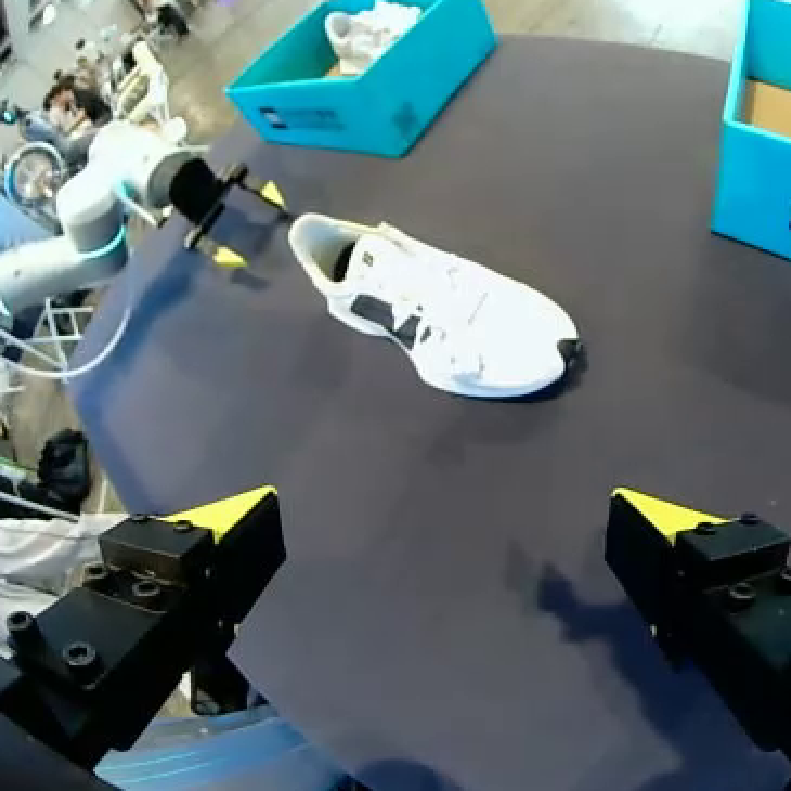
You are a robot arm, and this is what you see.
**What would you say the width of the shoe is? Measure in centimeters. Format: JSON**
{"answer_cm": 10.2}

